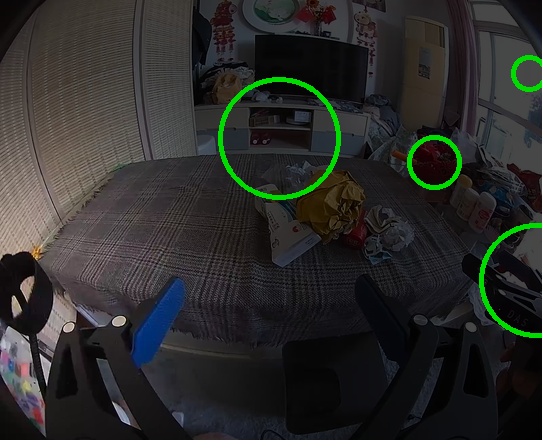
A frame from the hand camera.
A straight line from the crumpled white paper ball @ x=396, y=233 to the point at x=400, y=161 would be 1.43 m long.
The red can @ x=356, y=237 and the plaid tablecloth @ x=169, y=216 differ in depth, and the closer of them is the red can.
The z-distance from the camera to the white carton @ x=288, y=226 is 0.28 m.
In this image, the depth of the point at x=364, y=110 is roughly 1.62 m.
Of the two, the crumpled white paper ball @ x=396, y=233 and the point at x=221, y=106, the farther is the point at x=221, y=106.
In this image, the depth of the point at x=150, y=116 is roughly 0.69 m.
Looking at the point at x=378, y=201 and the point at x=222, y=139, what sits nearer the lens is the point at x=378, y=201.
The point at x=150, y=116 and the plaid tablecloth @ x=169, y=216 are 0.61 m apart.
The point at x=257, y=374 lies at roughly 0.45 m from the camera.
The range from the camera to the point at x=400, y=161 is 1.38 m.
